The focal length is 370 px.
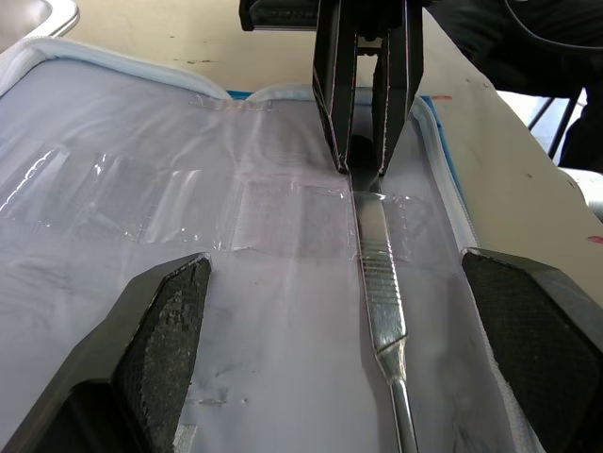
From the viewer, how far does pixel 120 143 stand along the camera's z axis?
14.2 centimetres

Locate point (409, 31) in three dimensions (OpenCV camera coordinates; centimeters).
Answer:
(3.8, -6.8, 12.8)

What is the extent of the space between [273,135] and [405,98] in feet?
0.171

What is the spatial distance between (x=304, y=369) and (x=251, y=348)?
1.4 cm

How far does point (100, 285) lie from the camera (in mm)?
100

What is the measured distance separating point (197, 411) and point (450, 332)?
63mm

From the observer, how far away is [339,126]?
0.410 feet

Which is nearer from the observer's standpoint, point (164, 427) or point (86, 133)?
point (164, 427)

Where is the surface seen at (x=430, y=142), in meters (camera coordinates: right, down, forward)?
(0.051, -0.033, 0.147)

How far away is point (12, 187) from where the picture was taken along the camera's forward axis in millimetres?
125

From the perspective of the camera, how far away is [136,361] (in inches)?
2.29

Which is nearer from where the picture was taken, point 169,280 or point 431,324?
point 169,280

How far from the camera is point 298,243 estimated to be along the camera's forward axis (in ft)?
0.366

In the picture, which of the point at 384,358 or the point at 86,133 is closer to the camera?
the point at 384,358

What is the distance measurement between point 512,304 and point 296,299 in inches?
1.99

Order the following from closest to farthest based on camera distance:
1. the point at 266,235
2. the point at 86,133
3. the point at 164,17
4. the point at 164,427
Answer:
the point at 164,427, the point at 266,235, the point at 86,133, the point at 164,17

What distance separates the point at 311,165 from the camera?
13.5 cm

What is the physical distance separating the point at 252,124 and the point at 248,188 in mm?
39

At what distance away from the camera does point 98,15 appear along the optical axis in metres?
0.261

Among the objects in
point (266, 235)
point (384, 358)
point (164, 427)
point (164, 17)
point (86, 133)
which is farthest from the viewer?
point (164, 17)

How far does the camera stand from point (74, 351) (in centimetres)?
5.8

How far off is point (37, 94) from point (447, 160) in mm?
176

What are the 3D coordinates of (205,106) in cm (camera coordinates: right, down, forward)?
(-4.2, -5.2, 16.2)
